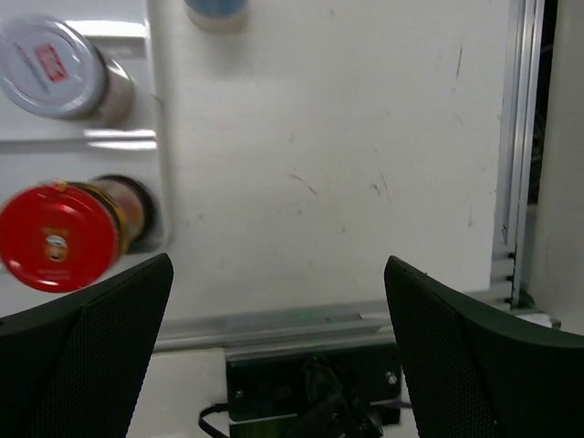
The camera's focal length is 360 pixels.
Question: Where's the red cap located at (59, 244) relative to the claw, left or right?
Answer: Left, judging by the image.

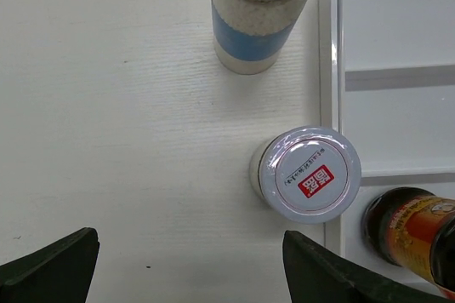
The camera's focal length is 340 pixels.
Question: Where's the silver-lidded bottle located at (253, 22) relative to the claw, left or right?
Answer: Right, judging by the image.

